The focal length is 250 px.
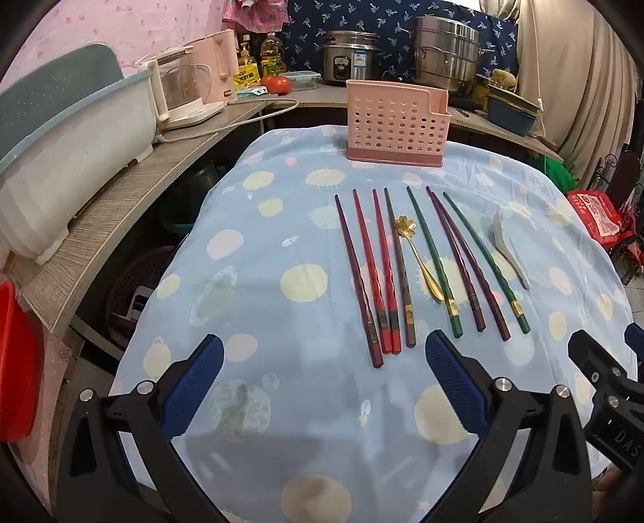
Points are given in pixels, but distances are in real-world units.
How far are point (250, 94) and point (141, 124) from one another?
17.92 inches

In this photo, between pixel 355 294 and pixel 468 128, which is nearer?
pixel 355 294

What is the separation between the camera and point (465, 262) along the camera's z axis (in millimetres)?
255

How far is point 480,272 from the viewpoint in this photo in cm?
23.7

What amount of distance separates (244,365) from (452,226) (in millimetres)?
291

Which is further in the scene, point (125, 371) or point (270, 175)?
point (270, 175)

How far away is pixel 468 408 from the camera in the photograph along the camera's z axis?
6.4cm

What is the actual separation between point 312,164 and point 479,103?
2.695ft

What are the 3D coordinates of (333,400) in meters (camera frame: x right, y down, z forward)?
(0.008, 0.106, 0.167)

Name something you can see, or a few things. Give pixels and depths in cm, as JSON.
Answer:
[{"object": "pink perforated holder", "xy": [397, 125], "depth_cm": 36.3}, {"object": "blue patterned tablecloth", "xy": [282, 402], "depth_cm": 16.5}, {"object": "kettle", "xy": [181, 93], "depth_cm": 43.4}, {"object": "counter", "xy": [121, 201], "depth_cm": 26.8}, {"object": "gold flower-bowled spoon", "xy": [419, 258], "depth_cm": 26.1}]

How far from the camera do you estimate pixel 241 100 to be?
62.2cm

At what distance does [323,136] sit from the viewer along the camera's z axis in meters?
0.458

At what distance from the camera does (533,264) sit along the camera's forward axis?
0.243 meters

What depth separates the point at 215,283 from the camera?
0.242 metres

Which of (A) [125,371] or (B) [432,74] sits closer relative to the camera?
(A) [125,371]

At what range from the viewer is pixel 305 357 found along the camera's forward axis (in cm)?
19.2

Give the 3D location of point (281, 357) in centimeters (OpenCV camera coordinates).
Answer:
(-3.4, 7.9, 19.1)

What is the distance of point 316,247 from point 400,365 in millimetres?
153
